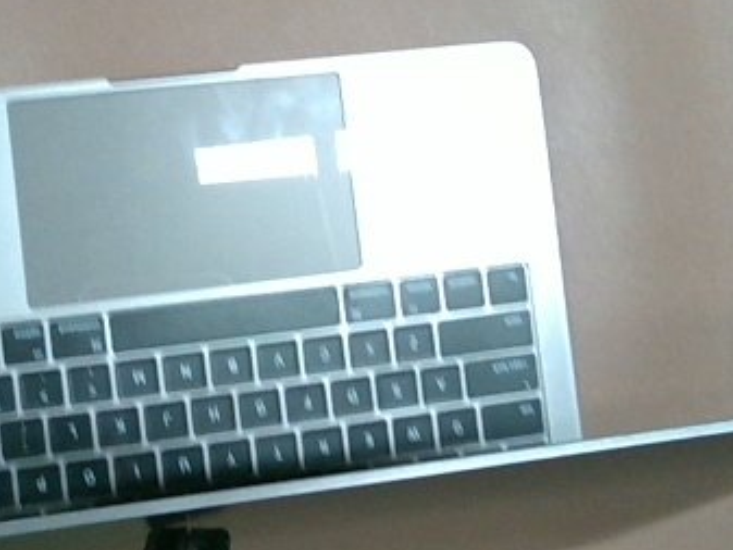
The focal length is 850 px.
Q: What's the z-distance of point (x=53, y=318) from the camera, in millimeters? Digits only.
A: 317
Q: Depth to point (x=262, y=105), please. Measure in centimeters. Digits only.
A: 33.9
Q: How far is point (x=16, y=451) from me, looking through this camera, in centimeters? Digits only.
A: 31.2
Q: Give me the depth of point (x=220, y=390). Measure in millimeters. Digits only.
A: 332
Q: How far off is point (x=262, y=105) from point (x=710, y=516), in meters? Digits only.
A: 0.259
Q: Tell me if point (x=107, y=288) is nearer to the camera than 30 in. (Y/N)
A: Y
